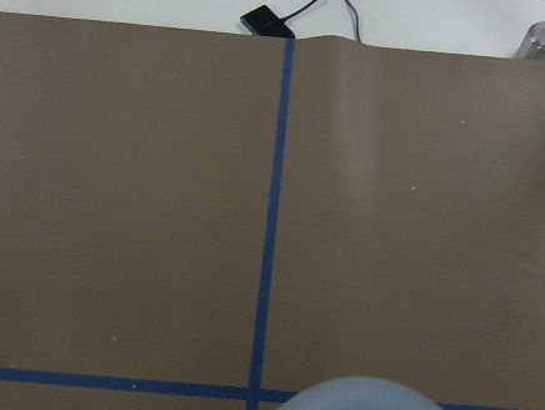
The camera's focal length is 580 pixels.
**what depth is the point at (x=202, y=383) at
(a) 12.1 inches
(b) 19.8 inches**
b

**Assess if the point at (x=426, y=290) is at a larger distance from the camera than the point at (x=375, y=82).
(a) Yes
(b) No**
b

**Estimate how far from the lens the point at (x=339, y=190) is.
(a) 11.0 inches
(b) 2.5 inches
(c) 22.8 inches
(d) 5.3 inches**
c

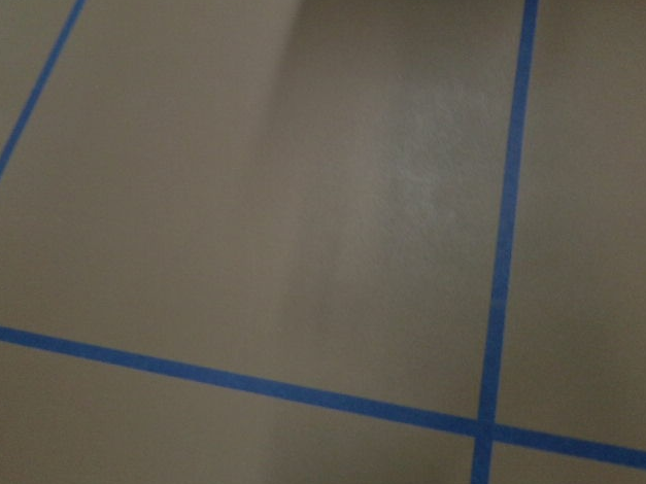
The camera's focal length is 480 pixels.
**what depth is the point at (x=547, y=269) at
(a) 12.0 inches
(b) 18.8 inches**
a

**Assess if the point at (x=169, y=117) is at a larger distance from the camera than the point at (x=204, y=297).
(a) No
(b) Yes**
b

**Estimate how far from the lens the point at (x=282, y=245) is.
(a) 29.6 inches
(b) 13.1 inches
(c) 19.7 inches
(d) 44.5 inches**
b

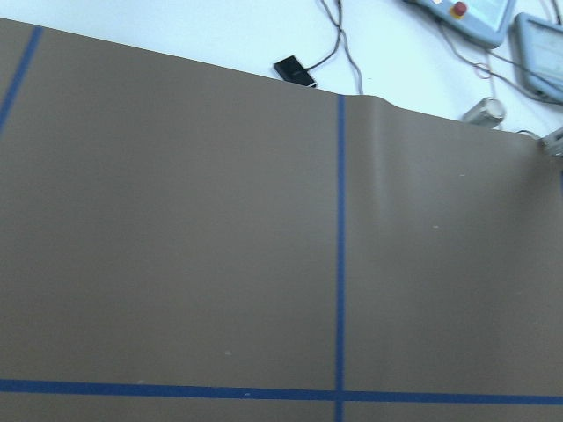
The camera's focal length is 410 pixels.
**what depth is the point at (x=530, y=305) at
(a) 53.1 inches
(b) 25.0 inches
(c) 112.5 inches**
b

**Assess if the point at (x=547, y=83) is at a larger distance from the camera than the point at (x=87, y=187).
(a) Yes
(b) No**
a

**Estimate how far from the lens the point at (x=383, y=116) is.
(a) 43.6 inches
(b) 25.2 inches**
b

